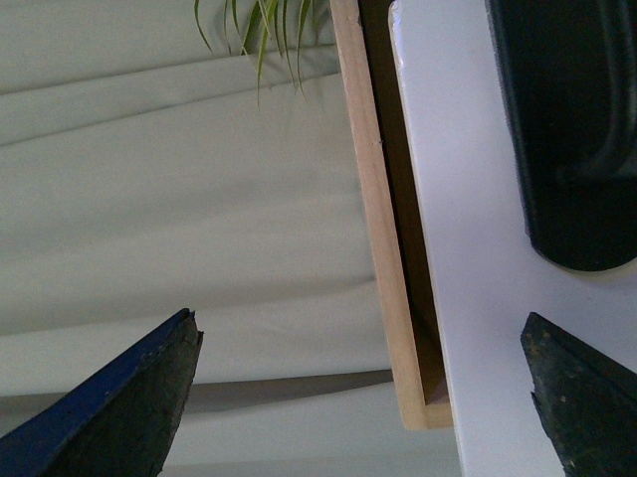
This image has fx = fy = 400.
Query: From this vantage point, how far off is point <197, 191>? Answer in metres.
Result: 0.460 metres.
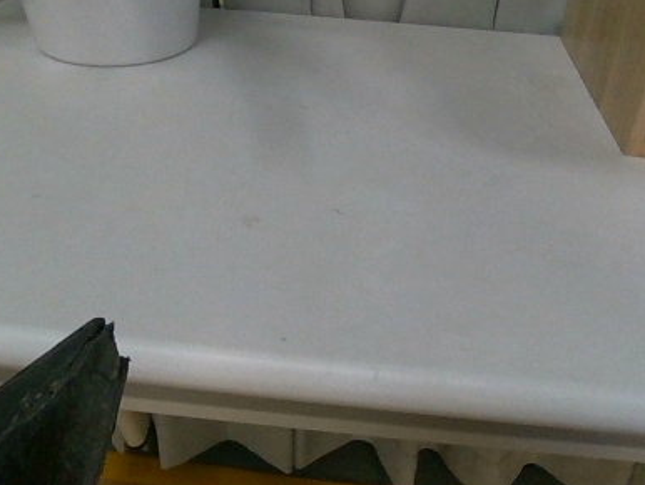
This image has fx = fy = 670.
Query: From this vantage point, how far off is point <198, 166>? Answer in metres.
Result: 0.436 metres.
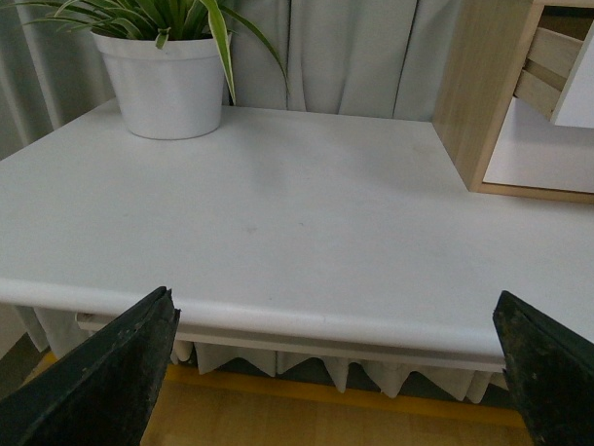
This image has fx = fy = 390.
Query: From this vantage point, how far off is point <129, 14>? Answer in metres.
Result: 0.446 metres.
